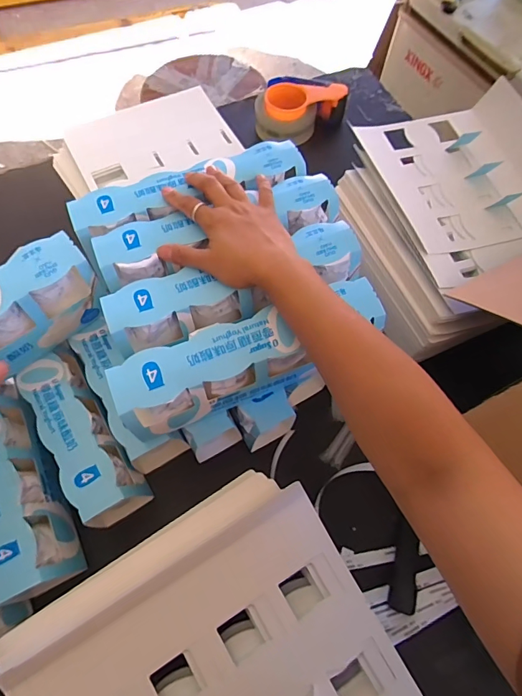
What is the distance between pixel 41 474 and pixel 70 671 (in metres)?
0.200

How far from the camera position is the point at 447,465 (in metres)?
0.280

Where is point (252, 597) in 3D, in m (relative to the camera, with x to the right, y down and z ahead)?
(-0.008, 0.229, 0.385)

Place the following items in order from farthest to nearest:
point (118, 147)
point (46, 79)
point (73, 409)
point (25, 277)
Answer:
point (46, 79)
point (118, 147)
point (73, 409)
point (25, 277)

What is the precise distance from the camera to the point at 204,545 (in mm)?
401

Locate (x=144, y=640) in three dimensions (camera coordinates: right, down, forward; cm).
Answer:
(-10.2, 25.5, 36.5)

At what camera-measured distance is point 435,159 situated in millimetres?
651

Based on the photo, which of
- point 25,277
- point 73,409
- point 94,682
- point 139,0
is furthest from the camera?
point 139,0

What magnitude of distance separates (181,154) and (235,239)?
405 millimetres

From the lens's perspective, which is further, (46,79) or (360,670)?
(46,79)

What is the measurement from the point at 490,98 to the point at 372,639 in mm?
761

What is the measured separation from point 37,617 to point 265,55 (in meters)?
2.372

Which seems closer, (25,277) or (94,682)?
(94,682)

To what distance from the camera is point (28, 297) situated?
40.9cm

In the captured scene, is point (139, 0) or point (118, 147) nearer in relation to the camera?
point (118, 147)

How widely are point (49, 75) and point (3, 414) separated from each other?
7.062ft

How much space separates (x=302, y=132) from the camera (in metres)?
0.765

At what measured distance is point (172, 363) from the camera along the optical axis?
381 millimetres

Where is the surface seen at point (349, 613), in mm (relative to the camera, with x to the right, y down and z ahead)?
(82, 246, 387)

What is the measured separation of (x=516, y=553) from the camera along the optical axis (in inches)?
9.53

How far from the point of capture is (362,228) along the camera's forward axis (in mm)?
594

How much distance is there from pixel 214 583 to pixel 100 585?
10.3cm

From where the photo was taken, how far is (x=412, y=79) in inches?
42.57
